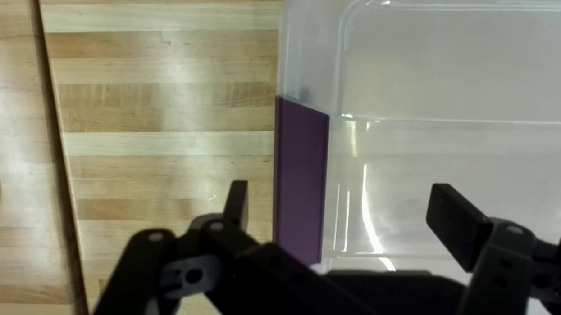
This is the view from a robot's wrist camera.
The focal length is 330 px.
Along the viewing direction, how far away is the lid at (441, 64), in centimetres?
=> 19.4 centimetres
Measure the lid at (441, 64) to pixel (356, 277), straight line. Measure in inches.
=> 6.0 inches
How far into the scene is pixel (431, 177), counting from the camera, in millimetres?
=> 371 millimetres
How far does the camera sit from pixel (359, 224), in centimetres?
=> 38.8 centimetres
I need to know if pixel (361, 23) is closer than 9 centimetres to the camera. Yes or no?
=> no
